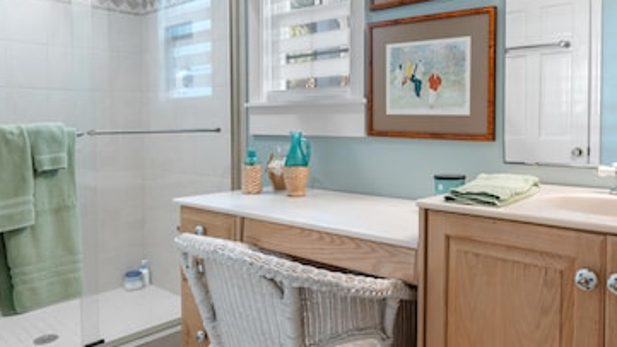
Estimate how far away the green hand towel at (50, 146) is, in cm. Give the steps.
Edge pixels: (26, 135), (76, 136)
Real size ≈ 19.4 cm
Size in pixels = √((76 − 26)² + (136 − 135)²) = 50 px
Focal length ≈ 500 px
Depth = focal length × real size ÷ size in pixels = 500 × 19.4 ÷ 50 = 194.0 cm
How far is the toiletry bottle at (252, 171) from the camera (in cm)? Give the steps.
Edge pixels: (251, 148), (251, 194)
Real size ≈ 19.7 cm
Size in pixels = 194 − 148 = 46 px
Depth = focal length × real size ÷ size in pixels = 500 × 19.7 ÷ 46 = 214.1 cm
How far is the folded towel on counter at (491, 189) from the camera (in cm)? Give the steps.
Edge pixels: (450, 190), (538, 189)
Real size ≈ 22.5 cm
Size in pixels = √((538 − 450)² + (190 − 189)²) = 88 px
Depth = focal length × real size ÷ size in pixels = 500 × 22.5 ÷ 88 = 127.8 cm
